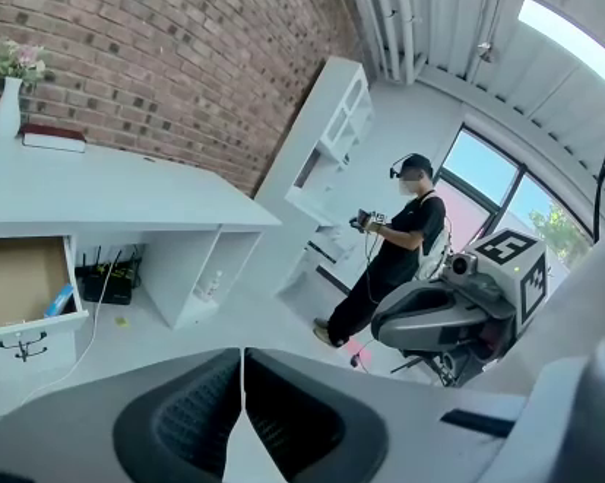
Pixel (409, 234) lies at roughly five feet from the camera.
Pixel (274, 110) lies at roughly five feet from the camera.
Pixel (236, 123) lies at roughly five feet from the camera.
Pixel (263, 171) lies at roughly seven feet from the camera.
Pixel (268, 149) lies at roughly six feet from the camera.
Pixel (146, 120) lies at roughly three feet from the camera.
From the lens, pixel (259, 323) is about five feet away.
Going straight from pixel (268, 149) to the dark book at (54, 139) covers five feet.
